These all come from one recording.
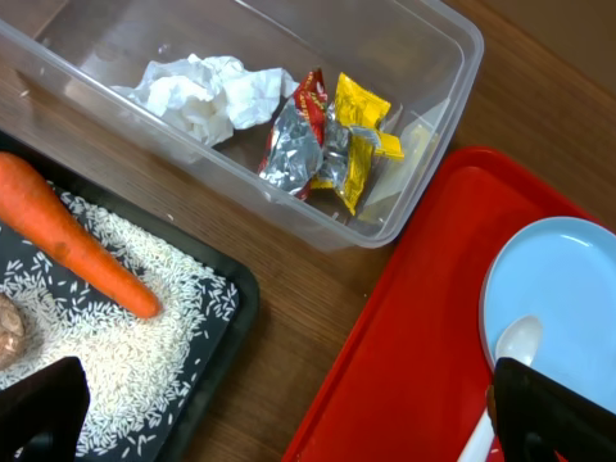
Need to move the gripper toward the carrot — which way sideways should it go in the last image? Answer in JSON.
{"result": "left"}
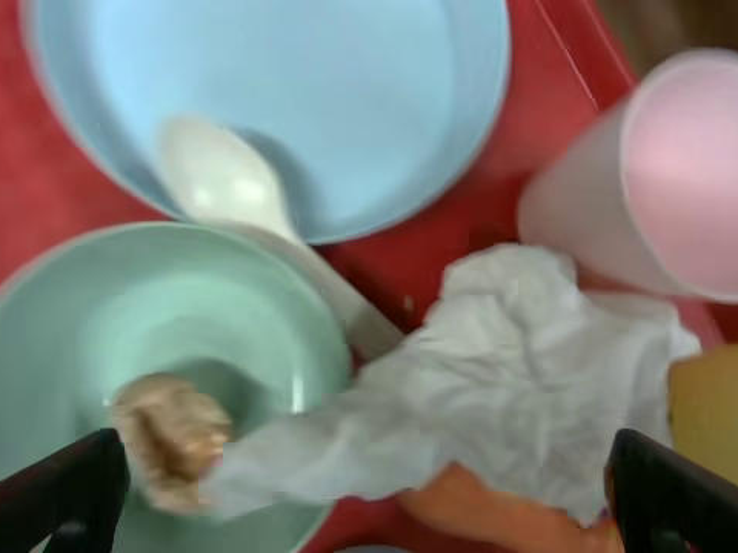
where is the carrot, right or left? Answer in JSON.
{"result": "right"}
